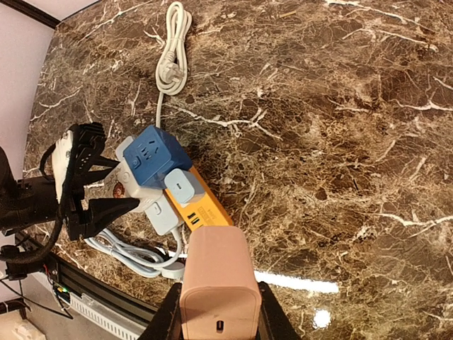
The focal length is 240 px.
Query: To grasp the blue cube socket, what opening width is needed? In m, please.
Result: 0.071
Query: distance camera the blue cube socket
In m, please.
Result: 0.291
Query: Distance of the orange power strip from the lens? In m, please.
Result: 0.310
